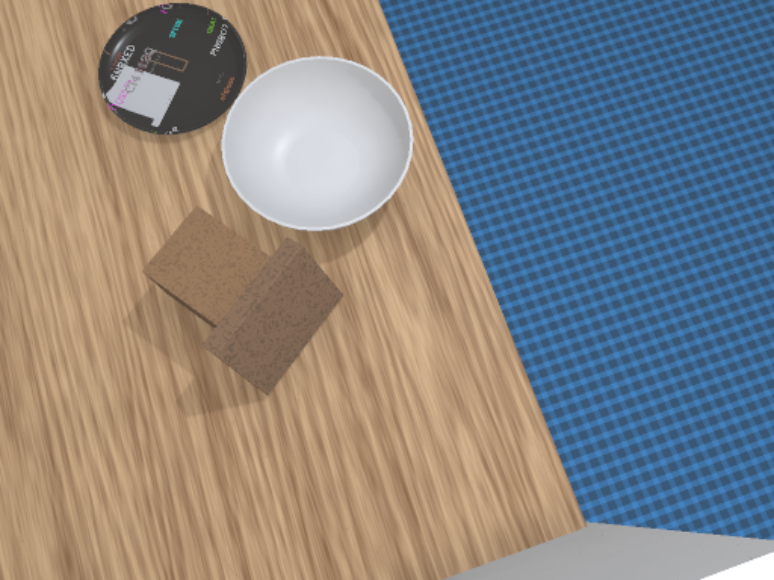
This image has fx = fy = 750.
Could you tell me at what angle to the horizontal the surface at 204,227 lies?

0 deg

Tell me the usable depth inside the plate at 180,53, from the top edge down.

0.5 inches

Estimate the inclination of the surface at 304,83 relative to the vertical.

34 deg

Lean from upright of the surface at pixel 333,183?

90 deg

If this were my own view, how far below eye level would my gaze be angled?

74 deg

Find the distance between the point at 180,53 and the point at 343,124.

8.0 inches

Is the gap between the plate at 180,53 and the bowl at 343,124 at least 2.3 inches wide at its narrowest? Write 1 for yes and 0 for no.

0

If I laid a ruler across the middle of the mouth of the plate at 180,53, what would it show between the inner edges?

6.2 inches

